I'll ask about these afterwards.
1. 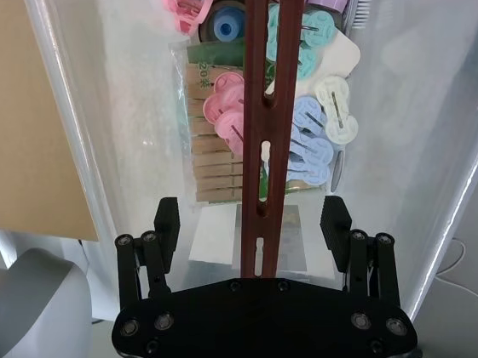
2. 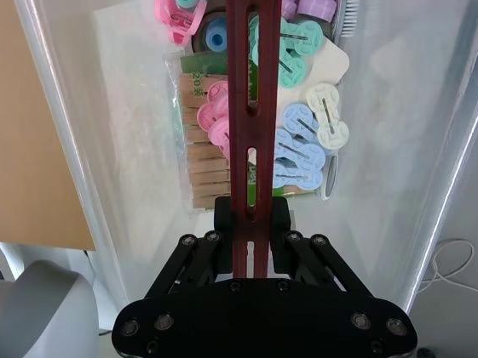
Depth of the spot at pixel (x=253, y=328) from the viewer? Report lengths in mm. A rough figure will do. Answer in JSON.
{"result_mm": 108}
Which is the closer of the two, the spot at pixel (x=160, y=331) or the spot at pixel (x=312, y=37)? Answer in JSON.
{"result": "spot at pixel (x=160, y=331)"}
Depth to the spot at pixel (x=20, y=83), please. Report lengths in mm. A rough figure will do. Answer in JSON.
{"result_mm": 353}
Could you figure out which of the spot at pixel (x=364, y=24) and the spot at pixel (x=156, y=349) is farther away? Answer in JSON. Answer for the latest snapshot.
{"result": "spot at pixel (x=364, y=24)"}
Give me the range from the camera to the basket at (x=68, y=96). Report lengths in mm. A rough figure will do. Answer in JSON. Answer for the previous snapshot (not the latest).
{"result_mm": 337}
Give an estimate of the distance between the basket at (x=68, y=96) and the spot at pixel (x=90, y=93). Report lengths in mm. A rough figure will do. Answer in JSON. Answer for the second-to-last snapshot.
{"result_mm": 22}
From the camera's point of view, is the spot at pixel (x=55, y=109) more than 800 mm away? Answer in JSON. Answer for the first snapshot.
{"result": false}
